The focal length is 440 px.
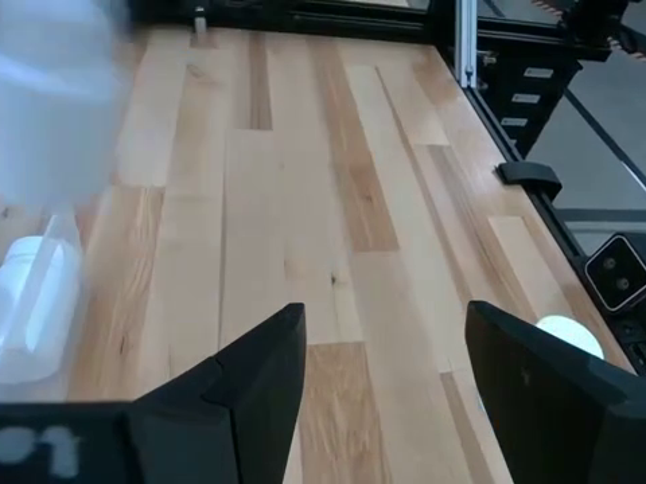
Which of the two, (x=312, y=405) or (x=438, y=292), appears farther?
(x=438, y=292)

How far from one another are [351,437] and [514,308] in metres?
0.154

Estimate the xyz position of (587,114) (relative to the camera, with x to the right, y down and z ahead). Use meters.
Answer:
(1.464, -0.704, 2.310)

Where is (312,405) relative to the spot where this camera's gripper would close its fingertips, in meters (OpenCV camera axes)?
(-0.023, 0.072, 0.138)

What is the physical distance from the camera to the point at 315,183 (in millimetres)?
375

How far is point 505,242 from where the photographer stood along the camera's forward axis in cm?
35.1

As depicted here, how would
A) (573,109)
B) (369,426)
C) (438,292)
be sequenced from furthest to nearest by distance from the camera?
(573,109)
(438,292)
(369,426)

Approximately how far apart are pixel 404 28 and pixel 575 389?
61.0 cm

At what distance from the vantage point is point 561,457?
0.207ft

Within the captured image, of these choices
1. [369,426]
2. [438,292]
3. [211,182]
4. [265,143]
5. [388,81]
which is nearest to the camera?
[369,426]

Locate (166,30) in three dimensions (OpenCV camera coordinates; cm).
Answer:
(-18.5, -25.1, 53.0)

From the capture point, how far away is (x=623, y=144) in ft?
7.017

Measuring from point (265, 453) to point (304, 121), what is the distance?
1.286ft

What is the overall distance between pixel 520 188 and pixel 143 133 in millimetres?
347

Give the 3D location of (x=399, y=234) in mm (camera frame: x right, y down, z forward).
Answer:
(61, -6, 344)

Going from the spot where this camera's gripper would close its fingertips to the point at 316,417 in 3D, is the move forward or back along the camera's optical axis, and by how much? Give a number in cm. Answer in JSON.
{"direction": "forward", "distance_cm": 13.3}

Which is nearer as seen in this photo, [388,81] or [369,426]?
[369,426]

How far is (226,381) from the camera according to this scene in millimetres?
67

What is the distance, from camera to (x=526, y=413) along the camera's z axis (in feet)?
0.241

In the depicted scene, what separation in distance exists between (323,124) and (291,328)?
37.1cm

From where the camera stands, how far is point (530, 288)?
1.050ft

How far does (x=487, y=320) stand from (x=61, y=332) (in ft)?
0.754

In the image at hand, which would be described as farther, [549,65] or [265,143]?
[549,65]

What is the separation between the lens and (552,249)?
0.352 m

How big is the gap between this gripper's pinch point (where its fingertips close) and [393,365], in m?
0.171

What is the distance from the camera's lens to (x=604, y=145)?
2125mm

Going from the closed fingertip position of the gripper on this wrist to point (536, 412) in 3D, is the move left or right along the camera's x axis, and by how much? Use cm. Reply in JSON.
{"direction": "right", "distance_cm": 1.8}
